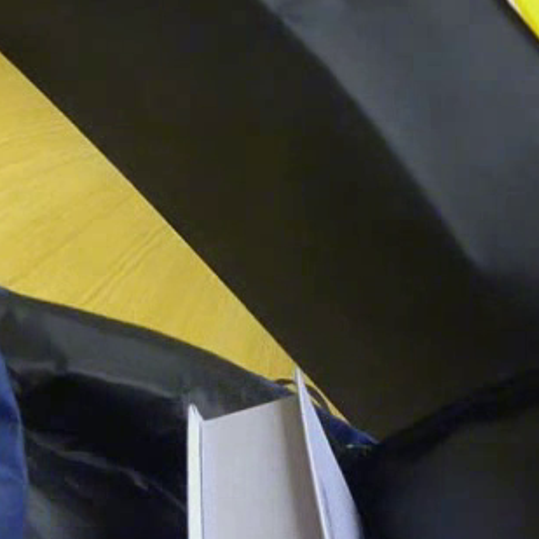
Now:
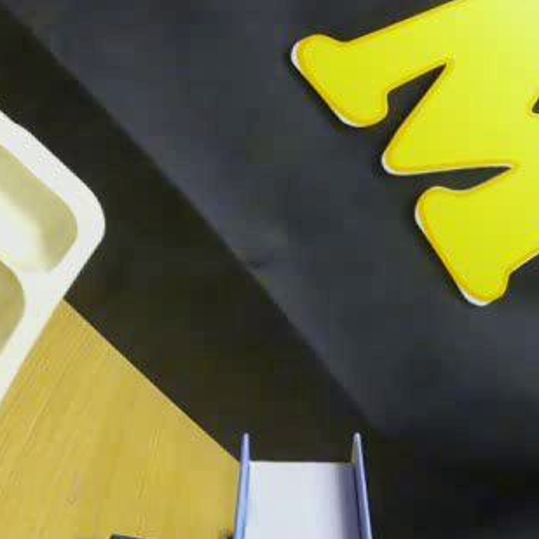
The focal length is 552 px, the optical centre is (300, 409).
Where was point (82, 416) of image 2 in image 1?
[17, 192]
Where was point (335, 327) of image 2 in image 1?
[409, 121]
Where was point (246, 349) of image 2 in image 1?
[282, 151]
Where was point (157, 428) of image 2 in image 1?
[142, 253]
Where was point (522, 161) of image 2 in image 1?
out of view
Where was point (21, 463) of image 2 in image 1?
out of view
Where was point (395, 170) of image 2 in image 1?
out of view
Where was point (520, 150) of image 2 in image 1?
out of view
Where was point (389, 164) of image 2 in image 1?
out of view
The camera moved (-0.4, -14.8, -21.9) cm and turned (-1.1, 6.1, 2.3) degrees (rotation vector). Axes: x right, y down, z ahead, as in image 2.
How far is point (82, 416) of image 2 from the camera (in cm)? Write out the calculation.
Match in image 1: (17, 192)
Lens distortion: too large to triangulate
Depth by eye ≈ 46.5 cm
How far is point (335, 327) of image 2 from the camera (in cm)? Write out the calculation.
Match in image 1: (409, 121)
Lens distortion: too large to triangulate
Depth by eye ≈ 56.3 cm
